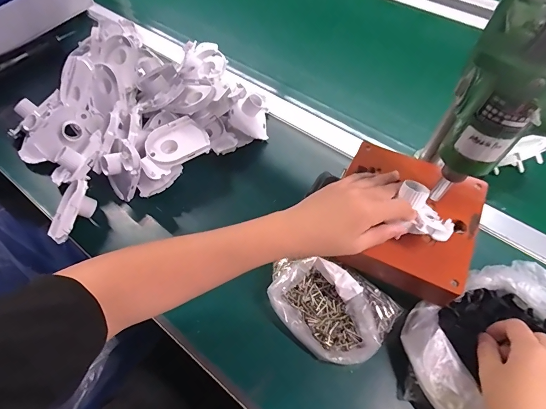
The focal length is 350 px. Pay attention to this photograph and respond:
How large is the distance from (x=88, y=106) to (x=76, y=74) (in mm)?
52

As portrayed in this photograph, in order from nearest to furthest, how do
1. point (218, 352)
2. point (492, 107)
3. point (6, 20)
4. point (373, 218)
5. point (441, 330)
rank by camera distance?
point (492, 107) → point (373, 218) → point (441, 330) → point (218, 352) → point (6, 20)

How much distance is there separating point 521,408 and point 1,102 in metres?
0.84

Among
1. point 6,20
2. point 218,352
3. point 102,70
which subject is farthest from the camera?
point 6,20

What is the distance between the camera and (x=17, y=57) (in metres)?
0.59

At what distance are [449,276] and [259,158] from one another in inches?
11.50

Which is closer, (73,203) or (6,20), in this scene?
(73,203)

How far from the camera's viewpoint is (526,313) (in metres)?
0.39

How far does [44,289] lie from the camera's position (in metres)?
0.27

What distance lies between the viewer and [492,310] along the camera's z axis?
0.38 m

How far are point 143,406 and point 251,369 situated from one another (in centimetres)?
22.3

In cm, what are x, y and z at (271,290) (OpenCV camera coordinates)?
(-0.3, 9.8, 39.0)

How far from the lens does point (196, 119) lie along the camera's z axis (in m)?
0.50

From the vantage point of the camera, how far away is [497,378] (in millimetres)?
305

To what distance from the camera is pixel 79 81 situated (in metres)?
0.49

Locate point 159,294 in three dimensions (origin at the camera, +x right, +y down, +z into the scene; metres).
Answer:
(-0.109, 0.086, 0.322)

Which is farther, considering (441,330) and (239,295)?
(239,295)

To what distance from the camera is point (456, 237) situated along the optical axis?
38.2 cm

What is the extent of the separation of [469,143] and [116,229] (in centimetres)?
41.6

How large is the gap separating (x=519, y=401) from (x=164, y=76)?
533 mm

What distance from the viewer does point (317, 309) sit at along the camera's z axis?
0.40m

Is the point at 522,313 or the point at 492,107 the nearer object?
the point at 492,107

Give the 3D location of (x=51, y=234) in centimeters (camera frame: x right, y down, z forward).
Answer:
(-29.5, 4.0, 43.9)
